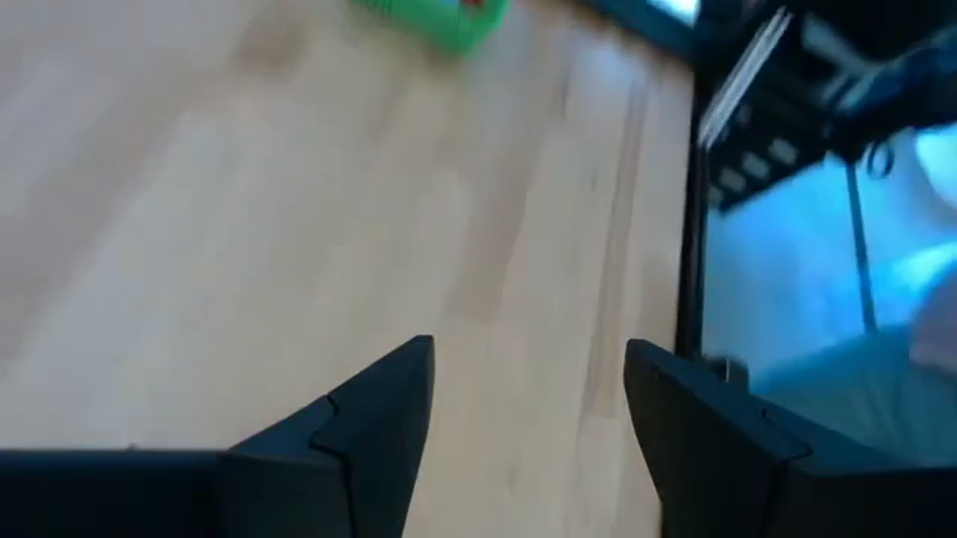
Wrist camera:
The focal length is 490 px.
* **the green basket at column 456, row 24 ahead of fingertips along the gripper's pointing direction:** 42cm
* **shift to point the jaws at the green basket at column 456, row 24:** left 4cm; up 12cm
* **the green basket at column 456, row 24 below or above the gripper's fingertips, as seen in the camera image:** above
